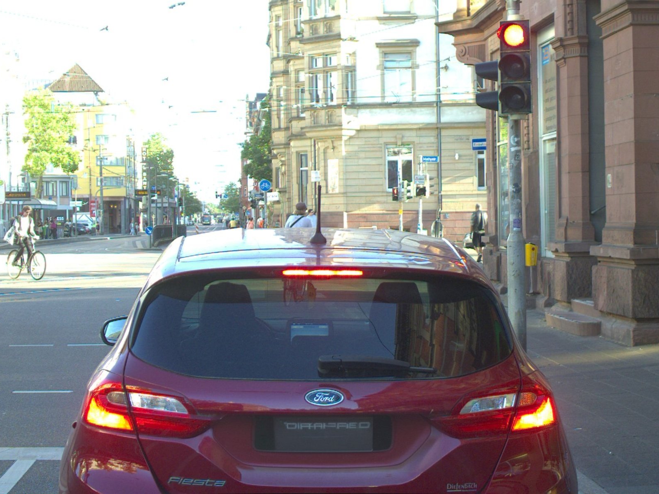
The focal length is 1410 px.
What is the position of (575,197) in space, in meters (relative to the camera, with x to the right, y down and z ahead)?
(3.09, -0.62, 17.77)

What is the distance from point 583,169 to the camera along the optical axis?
1739 centimetres

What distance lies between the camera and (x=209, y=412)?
417 centimetres

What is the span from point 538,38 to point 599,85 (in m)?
2.78

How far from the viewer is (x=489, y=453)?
4.23 metres

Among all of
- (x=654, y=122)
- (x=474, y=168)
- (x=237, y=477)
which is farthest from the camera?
(x=474, y=168)

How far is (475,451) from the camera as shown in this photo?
4193 millimetres

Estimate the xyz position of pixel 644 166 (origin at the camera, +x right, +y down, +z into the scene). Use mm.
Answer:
(3268, -835, 14652)

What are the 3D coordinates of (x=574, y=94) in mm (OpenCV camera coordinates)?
(3065, -1897, 17691)

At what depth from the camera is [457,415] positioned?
13.8 feet

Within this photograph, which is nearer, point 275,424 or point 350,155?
point 275,424

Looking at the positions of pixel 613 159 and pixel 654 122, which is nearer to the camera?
pixel 654 122

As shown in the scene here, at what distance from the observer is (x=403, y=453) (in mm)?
4184

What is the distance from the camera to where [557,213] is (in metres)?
19.8

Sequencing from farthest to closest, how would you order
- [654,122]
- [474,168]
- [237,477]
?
[474,168]
[654,122]
[237,477]

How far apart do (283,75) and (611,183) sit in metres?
62.0

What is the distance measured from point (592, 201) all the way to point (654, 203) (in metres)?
2.83

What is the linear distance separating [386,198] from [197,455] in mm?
58789

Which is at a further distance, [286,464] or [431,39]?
[431,39]

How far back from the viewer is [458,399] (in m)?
4.19

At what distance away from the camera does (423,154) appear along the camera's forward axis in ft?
206

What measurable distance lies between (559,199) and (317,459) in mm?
16001

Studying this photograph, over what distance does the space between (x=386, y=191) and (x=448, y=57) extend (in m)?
6.47
